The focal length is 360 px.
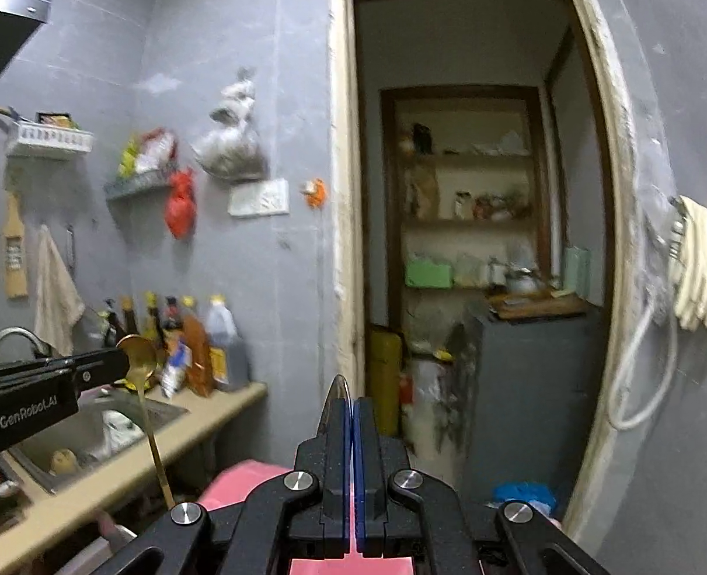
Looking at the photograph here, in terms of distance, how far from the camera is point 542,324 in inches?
41.89

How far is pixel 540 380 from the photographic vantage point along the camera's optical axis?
1071 millimetres

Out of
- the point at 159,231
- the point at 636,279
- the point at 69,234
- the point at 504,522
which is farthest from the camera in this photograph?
the point at 159,231

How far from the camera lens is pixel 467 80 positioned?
1.77 m

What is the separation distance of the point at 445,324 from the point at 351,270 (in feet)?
4.40

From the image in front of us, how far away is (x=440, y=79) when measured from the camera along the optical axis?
1.82m

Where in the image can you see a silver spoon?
[340, 390]

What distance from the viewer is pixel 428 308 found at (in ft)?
6.89

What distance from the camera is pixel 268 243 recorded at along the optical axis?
89.9 centimetres

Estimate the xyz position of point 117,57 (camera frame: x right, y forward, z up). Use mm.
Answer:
(-805, 858, 829)

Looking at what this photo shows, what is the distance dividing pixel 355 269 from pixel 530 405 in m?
0.78

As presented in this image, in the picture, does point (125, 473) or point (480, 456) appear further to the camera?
point (480, 456)

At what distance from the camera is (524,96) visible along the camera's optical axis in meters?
1.67

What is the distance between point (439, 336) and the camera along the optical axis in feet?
6.82

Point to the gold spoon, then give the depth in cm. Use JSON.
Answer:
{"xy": [138, 363], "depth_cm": 18.5}

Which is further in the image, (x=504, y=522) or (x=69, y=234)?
(x=69, y=234)

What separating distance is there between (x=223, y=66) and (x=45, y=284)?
2.621ft

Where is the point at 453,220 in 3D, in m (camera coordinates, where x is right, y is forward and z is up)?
(0.571, 1.978, 0.389)

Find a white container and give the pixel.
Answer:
(77, 559)

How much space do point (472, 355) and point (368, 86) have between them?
1.66 metres
